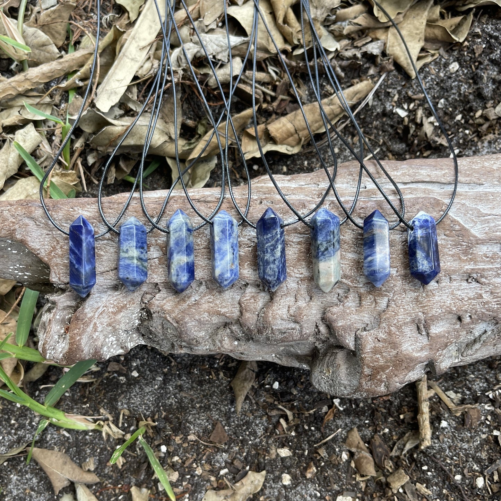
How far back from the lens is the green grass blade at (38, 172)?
It's about 310 mm away.

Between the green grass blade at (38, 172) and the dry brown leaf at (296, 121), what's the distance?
approx 127 mm

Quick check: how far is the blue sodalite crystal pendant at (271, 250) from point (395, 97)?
approx 125 mm

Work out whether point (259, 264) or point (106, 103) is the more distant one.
Point (106, 103) is deeper.

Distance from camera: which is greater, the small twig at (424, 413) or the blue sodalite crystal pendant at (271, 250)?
The small twig, I'd say.

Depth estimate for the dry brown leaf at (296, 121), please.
It's roughly 324 mm from the lens.

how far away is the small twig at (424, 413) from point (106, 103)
Just about 211 mm.

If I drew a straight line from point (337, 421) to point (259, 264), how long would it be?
Around 98 mm.

